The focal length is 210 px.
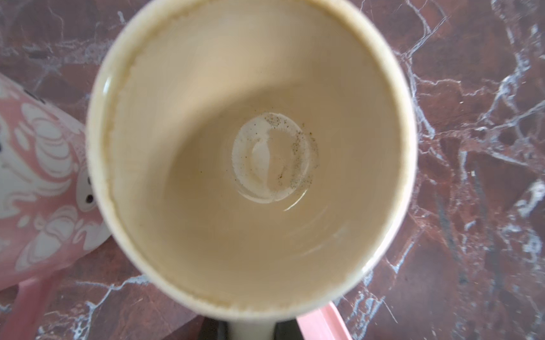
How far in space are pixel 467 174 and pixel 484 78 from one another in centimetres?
10.8

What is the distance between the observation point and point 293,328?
65 mm

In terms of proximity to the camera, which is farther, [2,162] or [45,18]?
[45,18]

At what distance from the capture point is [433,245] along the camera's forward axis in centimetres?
20.8

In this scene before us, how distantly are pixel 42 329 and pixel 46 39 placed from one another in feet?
0.621

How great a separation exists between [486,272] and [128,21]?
382 mm

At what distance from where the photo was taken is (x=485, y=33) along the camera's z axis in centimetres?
26.6

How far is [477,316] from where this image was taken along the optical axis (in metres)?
0.208

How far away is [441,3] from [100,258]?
15.67 inches

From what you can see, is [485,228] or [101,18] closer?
[101,18]

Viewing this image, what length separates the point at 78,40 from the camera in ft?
0.508

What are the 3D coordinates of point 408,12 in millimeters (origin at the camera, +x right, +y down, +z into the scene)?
(143, -155, 241)

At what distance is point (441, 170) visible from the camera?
0.222 metres

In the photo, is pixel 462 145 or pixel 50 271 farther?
pixel 462 145

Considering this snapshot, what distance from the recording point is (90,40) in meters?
0.157

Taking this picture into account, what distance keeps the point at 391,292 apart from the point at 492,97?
0.230 meters

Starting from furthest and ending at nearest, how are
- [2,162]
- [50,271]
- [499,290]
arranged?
[499,290] → [50,271] → [2,162]

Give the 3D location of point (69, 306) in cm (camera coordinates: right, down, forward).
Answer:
(-13.4, 8.5, 13.1)

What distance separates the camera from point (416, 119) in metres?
0.224

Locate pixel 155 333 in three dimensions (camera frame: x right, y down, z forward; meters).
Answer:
(-0.081, 0.106, 0.141)

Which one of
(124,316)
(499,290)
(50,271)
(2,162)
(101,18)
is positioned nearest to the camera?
(2,162)

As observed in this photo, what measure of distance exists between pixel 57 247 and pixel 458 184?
12.18 inches

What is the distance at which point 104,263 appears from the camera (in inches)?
5.48
